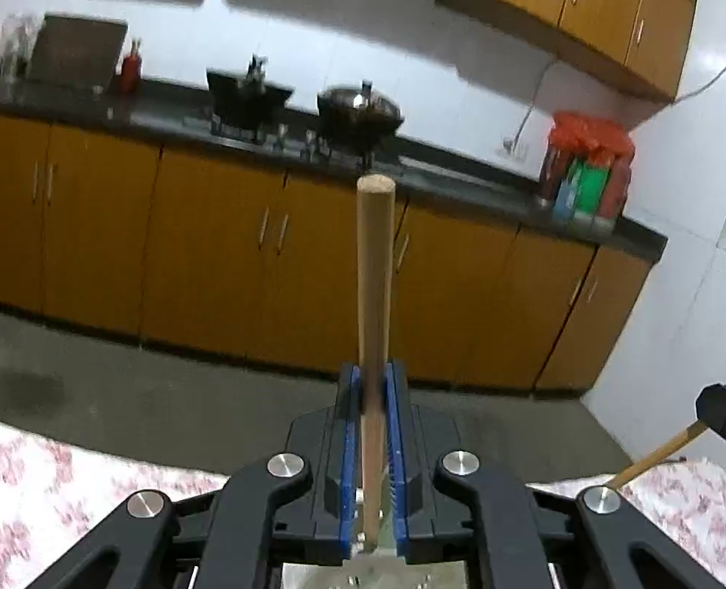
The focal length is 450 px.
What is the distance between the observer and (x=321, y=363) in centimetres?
159.4

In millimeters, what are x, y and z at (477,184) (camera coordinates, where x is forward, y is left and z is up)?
(1818, -480, 456)

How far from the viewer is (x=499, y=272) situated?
1.56m

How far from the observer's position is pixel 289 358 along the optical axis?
5.120 ft

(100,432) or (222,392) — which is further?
(222,392)

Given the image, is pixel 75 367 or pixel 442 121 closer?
pixel 75 367

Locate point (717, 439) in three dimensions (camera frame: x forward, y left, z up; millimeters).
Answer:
(1237, -1294, -566)

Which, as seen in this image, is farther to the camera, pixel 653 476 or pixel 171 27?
pixel 171 27

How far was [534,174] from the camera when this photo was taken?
6.676 feet

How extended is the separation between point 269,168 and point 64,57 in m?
1.11

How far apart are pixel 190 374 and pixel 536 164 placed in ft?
5.80

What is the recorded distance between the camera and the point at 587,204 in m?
1.89

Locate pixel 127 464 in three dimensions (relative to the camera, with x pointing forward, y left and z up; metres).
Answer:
(0.349, 0.211, -0.156)

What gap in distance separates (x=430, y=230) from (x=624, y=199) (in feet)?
3.83

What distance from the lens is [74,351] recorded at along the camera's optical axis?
130.9 centimetres

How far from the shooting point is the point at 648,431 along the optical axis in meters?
1.58

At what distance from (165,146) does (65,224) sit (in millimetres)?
423

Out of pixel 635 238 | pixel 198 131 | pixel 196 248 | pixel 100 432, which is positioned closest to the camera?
pixel 100 432

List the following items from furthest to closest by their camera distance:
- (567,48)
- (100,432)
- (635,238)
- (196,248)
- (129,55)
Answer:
1. (635,238)
2. (567,48)
3. (129,55)
4. (196,248)
5. (100,432)

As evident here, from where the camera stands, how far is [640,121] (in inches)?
72.34

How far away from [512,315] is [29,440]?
1.59m

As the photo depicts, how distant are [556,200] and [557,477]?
1.15 meters

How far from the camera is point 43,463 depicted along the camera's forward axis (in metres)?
0.31
